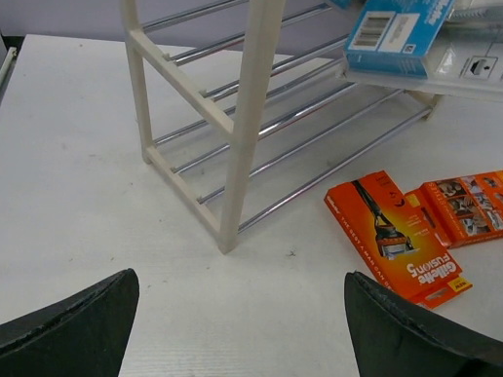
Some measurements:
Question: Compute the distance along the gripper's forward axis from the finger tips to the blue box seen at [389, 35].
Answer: 21.0 centimetres.

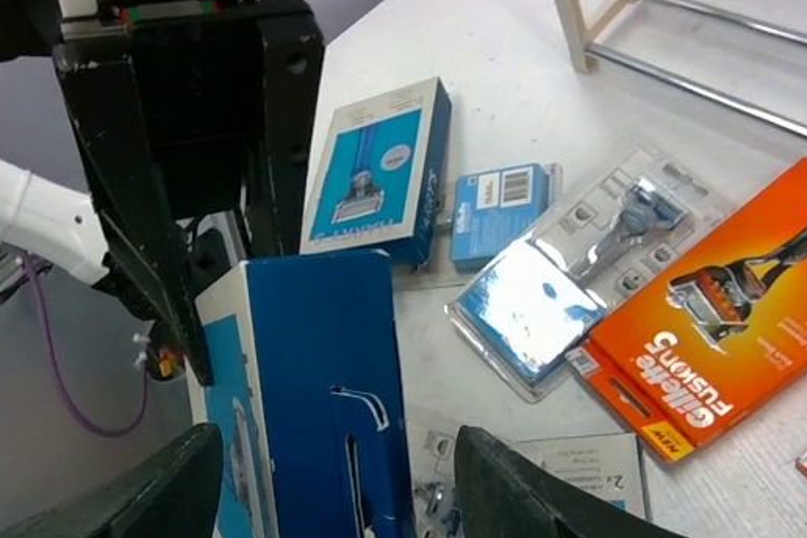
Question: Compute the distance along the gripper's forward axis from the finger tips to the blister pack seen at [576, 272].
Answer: 24.7 centimetres.

